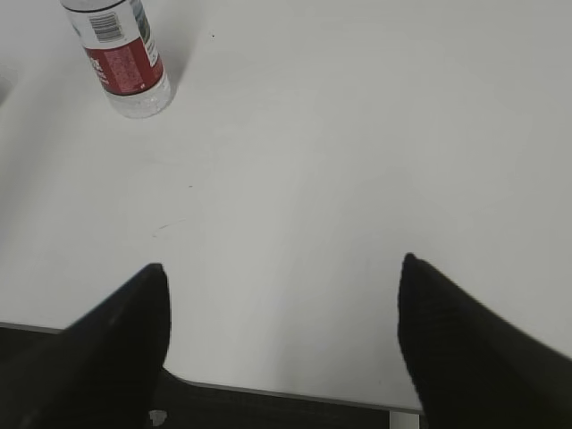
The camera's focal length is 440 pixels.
1. What is the forward (approach-axis) distance from the jaw tips to the bottle at 121,56?
A. 20 cm
B. 31 cm
C. 13 cm
D. 48 cm
B
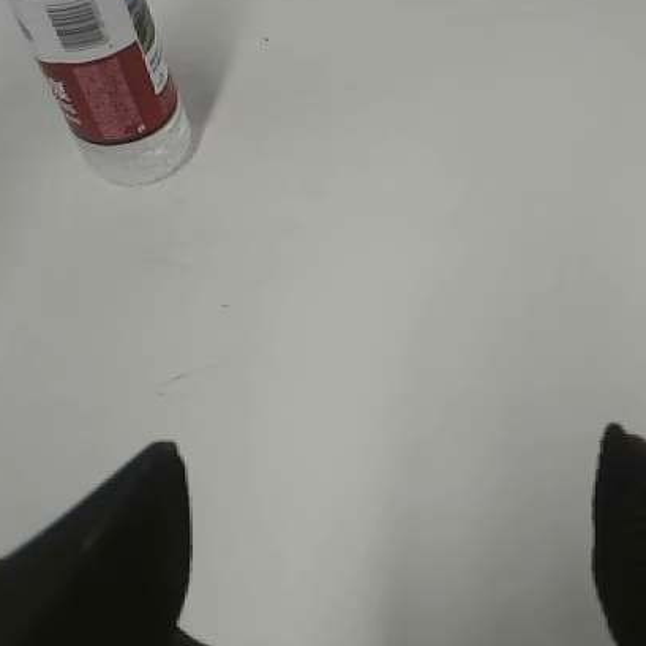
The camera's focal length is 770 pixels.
2. What is the forward (approach-axis) distance from the jaw tips to the bottle at 108,75?
A. 31 cm
B. 16 cm
A
